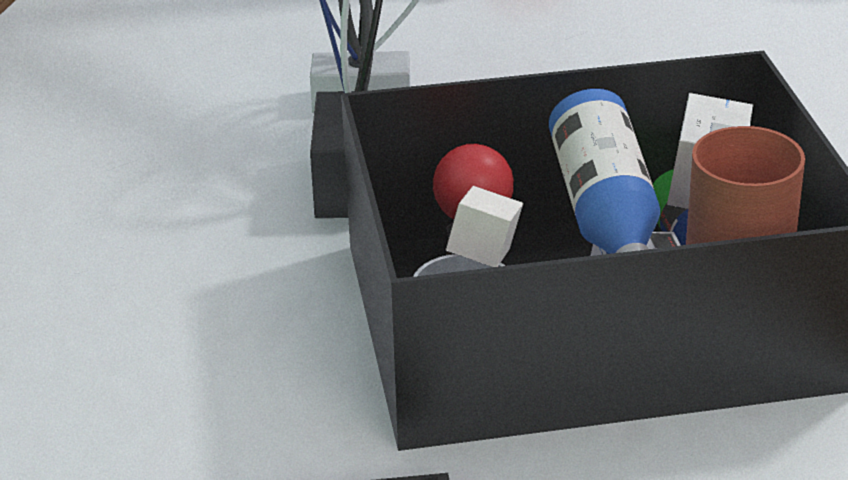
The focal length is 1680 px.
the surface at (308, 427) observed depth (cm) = 141
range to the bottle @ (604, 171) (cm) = 141
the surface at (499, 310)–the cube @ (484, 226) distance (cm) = 10
